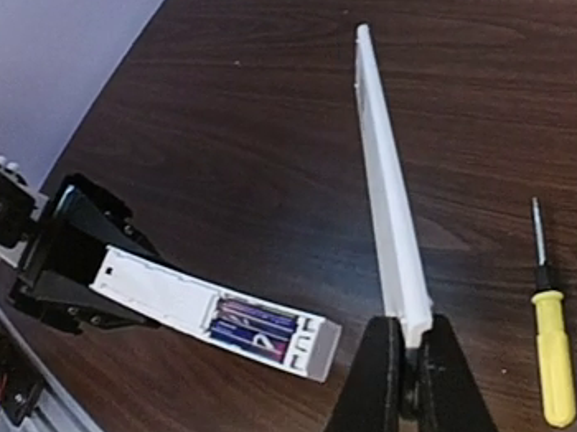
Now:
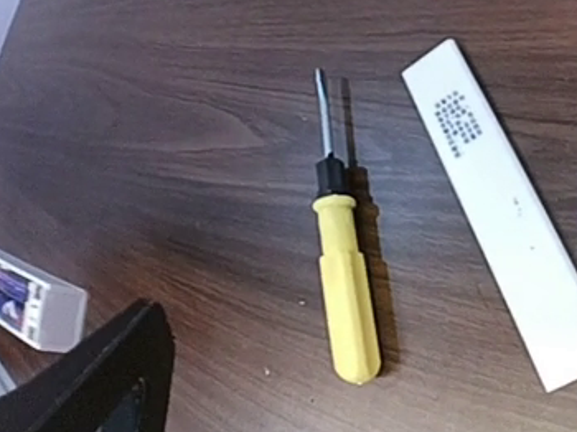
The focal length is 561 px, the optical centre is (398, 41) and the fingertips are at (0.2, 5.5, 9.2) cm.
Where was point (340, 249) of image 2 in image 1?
[556, 330]
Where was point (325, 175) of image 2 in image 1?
[544, 276]
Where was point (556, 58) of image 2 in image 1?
out of view
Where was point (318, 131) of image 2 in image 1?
[531, 245]
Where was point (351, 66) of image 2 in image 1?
[554, 200]
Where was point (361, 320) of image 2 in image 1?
[567, 381]
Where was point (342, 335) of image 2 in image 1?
[554, 391]
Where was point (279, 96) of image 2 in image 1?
[486, 214]
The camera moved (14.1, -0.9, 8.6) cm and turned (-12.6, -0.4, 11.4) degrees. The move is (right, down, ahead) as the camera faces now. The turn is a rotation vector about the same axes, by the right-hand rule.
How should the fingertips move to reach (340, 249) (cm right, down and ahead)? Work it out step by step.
Same point in image 1: (556, 330)
Lens distortion: too large to triangulate
Depth ≈ 22.2 cm
Right of the camera ≈ -2.4 cm
Down from the camera ≈ 8.7 cm
Offset = (right, down, depth) - fingertips = (-2.4, 8.7, 22.2) - (0.2, 5.5, 9.2) = (-2.6, 3.2, 13.0) cm
Between the fingers? no
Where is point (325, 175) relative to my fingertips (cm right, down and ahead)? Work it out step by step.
Same point in image 1: (544, 276)
Lens distortion: too large to triangulate
Depth ≈ 24.2 cm
Right of the camera = (x - centre x) · depth / focal length = (325 - 398) · 24.2 / 561 = -3.1 cm
Down from the camera = (y - centre y) · depth / focal length = (175 - 41) · 24.2 / 561 = 5.8 cm
Offset = (right, down, depth) - fingertips = (-3.1, 5.8, 24.2) - (0.2, 5.5, 9.2) = (-3.3, 0.3, 15.0) cm
Between the fingers? no
